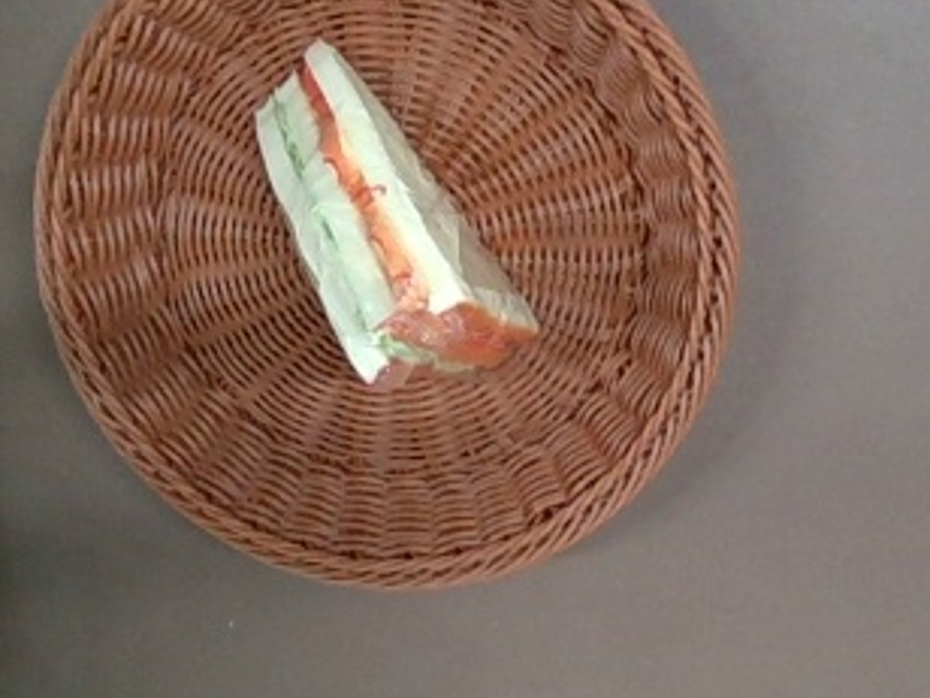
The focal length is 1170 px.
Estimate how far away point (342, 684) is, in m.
0.605
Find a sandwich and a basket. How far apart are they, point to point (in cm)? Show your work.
Sandwich: pixel (384, 228), depth ≈ 43.4 cm
Basket: pixel (578, 421), depth ≈ 53.7 cm
Gap in the image plane ≈ 10.2 cm
Depth gap = 53.7 - 43.4 = 10.3 cm
Total distance = √(gap in the image plane² + depth gap²) = √(10.2² + 10.3²) = 14.5 cm
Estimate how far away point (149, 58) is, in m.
0.483
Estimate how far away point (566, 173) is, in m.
0.511
